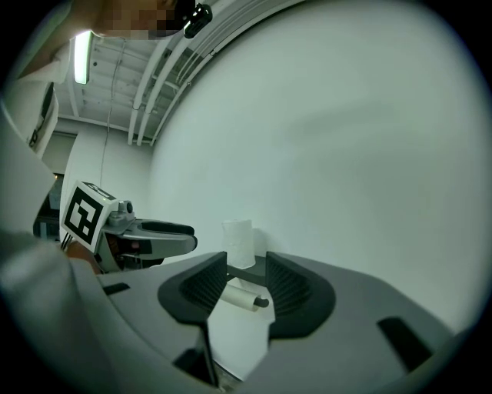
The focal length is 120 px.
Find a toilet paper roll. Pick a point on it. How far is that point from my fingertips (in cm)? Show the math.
Where the fingertips would meet: at (239, 250), depth ≈ 10.7 cm
Toilet paper roll: at (238, 244), depth ≈ 23.0 cm
Ahead = object depth - fingertip depth = 23.0 - 10.7 = 12.3 cm
Right of the fingertips ≈ -0.9 cm
Down from the fingertips ≈ 4.9 cm
Distance = √(ahead² + right² + down²) = √(12.3² + (-0.9)² + 4.9²) = 13.3 cm
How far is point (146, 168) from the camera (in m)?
1.659
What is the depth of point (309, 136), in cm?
22.5
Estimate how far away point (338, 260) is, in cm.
16.9
